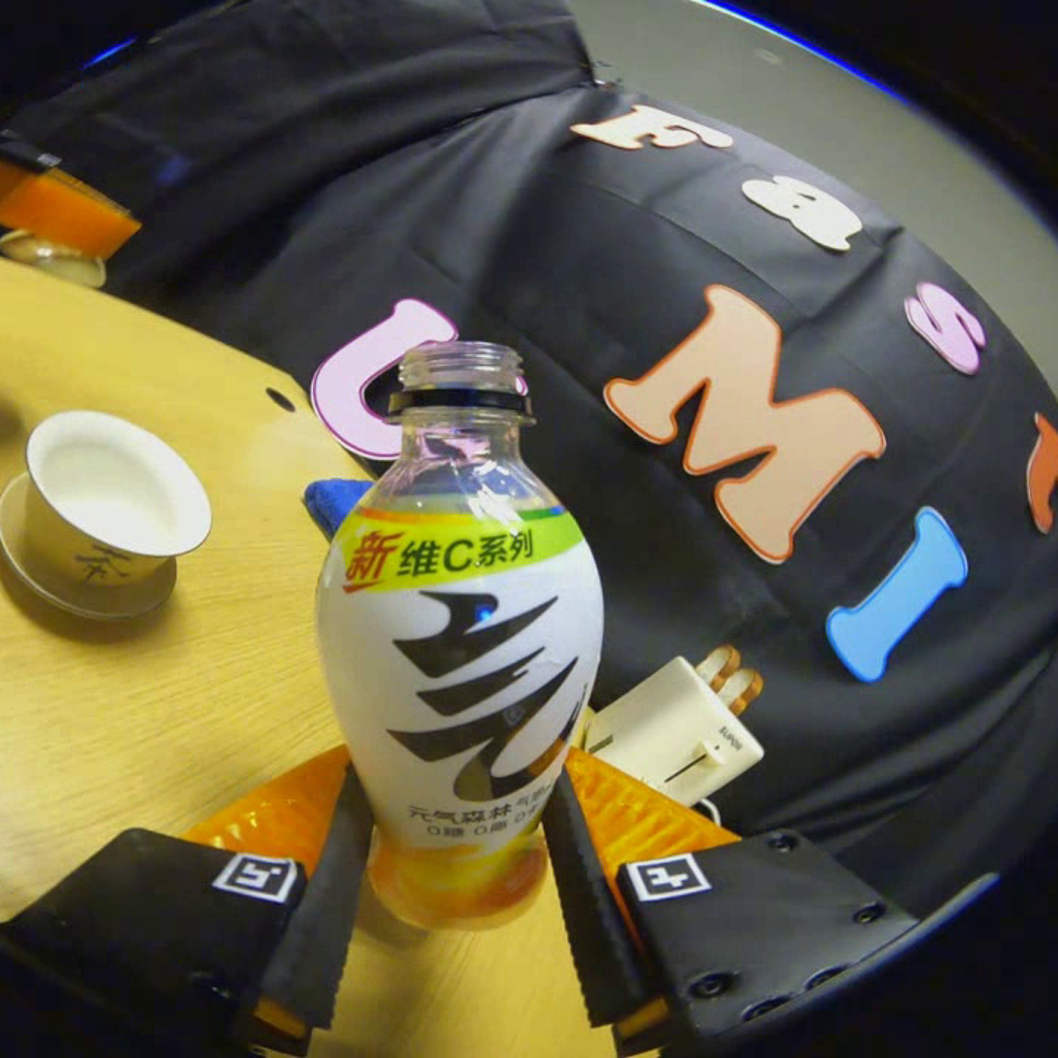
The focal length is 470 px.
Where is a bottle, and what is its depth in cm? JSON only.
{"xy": [456, 589], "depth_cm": 7.9}
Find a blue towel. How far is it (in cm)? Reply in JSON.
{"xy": [325, 504], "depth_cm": 47.3}
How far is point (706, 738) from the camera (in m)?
0.390
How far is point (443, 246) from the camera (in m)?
0.733
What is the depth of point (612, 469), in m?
0.674
